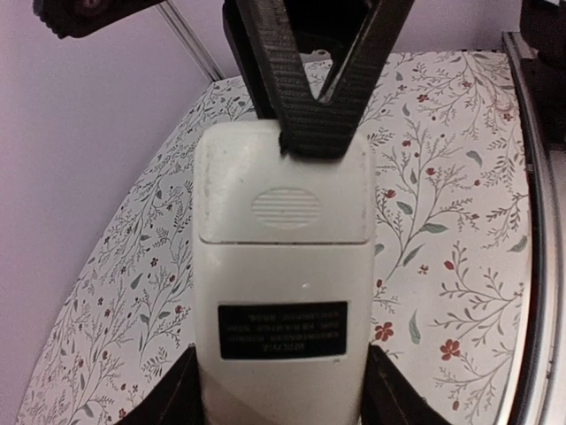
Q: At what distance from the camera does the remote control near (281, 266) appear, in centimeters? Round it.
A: about 8 centimeters
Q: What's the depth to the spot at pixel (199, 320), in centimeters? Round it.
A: about 8 centimeters
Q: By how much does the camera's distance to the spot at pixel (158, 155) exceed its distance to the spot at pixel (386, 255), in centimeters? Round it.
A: about 36 centimeters
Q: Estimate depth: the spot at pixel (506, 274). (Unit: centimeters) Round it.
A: about 22 centimeters
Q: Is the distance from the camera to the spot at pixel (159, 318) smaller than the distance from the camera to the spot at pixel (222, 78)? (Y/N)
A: Y
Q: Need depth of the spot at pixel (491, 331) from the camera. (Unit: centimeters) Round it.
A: about 20 centimeters
